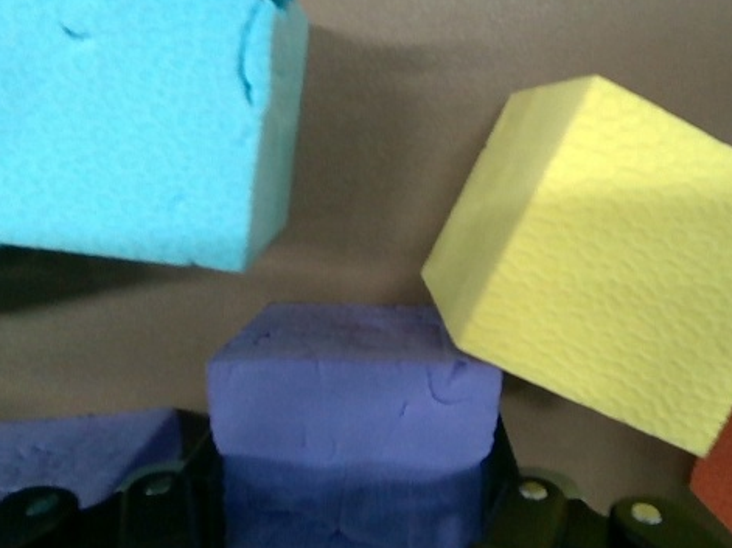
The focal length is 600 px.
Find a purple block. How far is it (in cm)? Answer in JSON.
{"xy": [355, 421], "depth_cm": 12.0}
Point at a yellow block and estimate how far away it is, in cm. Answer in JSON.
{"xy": [620, 258], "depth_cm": 11.8}
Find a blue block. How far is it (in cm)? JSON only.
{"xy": [117, 121], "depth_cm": 11.1}
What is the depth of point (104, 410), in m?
0.181
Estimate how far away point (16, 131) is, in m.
0.111
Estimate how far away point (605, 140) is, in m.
0.114
